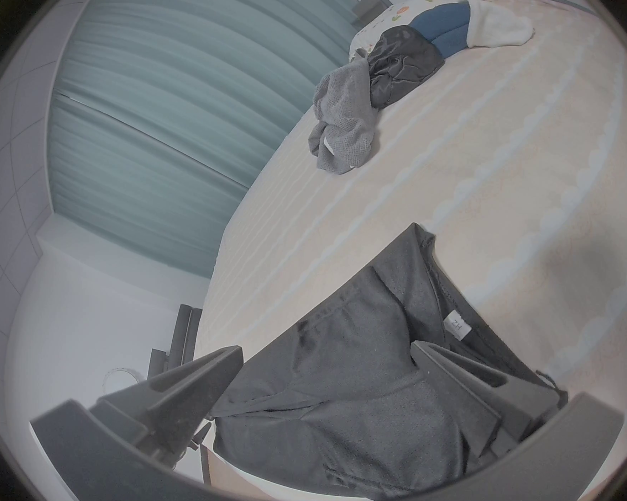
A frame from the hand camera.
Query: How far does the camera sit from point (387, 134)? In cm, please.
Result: 25.5 centimeters.
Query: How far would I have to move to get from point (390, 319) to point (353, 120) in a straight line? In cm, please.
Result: 27.8 centimeters.
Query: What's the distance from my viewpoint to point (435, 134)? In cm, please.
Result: 18.0 centimeters.
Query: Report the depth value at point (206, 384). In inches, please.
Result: 2.3 inches.
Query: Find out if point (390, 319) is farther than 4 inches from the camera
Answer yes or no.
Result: Yes.
